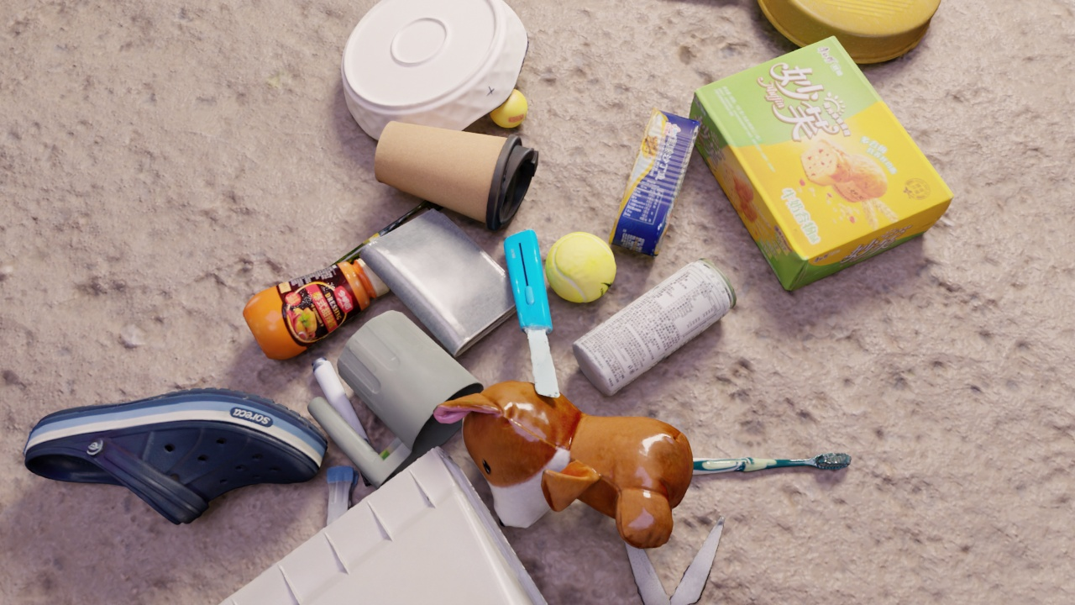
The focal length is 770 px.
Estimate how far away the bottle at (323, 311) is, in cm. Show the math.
Edge pixels: (255, 339), (366, 264)
Real span across the line of sight ≈ 12.5 cm
Apparent span = √((366 - 255)² + (339 - 264)²) = 134 px
Distance from the camera = focal length · real span / apparent span = 770 · 12.5 / 134 = 71.8 cm
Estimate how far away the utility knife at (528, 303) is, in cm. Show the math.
Edge pixels: (517, 232), (552, 398)
Real span across the line of sight ≈ 14.8 cm
Apparent span = √((552 - 517)² + (398 - 232)²) = 170 px
Distance from the camera = focal length · real span / apparent span = 770 · 14.8 / 170 = 67.0 cm
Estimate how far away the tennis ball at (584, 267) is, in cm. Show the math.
Edge pixels: (544, 267), (616, 267)
Real span across the line of sight ≈ 6.6 cm
Apparent span = 616 - 544 = 72 px
Distance from the camera = focal length · real span / apparent span = 770 · 6.6 / 72 = 70.6 cm
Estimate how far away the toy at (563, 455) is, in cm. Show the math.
Edge pixels: (433, 412), (689, 486)
Real span across the line of sight ≈ 21.1 cm
Apparent span = √((689 - 433)² + (486 - 412)²) = 266 px
Distance from the camera = focal length · real span / apparent span = 770 · 21.1 / 266 = 61.1 cm
